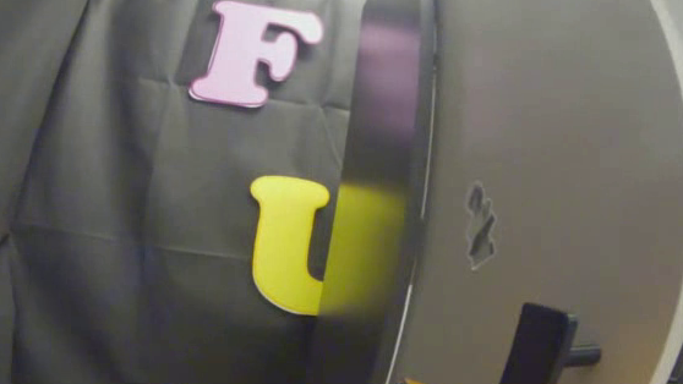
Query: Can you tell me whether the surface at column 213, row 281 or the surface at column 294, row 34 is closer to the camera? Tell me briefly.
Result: It looks like the surface at column 213, row 281 is nearer.
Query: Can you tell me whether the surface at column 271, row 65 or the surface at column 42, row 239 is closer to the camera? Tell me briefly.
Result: It looks like the surface at column 42, row 239 is nearer.
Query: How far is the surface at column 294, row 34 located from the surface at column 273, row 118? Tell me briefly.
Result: Roughly 27.2 centimetres in a straight line.
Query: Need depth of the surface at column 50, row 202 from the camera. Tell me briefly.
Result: About 69.6 centimetres.
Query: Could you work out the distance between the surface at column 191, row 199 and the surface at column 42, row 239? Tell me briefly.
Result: About 36.8 centimetres.
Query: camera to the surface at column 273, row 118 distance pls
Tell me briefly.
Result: Depth: 86.8 centimetres.
